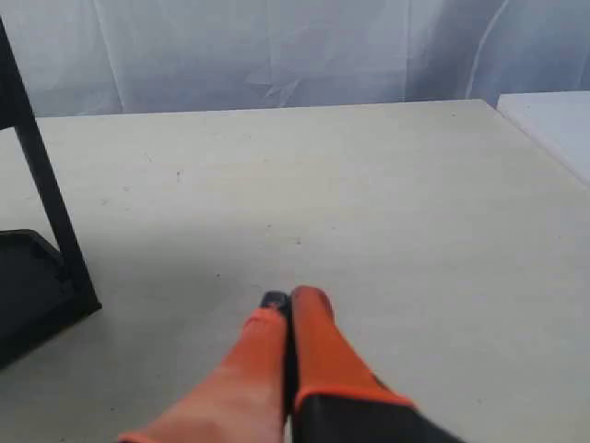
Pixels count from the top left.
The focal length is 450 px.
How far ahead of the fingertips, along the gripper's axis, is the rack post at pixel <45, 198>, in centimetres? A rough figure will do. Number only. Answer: 16
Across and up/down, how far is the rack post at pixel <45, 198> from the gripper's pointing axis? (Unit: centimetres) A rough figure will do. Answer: left by 15, then down by 2
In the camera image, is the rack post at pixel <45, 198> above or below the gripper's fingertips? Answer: above
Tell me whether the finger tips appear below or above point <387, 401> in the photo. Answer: above
